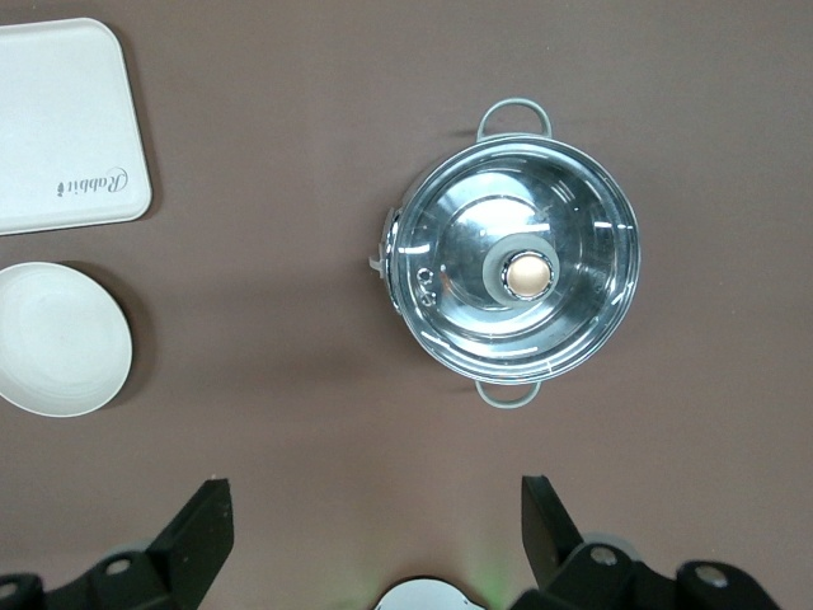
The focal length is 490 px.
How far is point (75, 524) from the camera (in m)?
0.680
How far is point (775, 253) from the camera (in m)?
0.606
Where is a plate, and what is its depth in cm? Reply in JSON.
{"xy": [66, 342], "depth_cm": 62.1}
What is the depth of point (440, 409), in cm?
64.8
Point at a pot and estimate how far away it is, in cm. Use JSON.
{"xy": [506, 263], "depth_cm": 43.2}
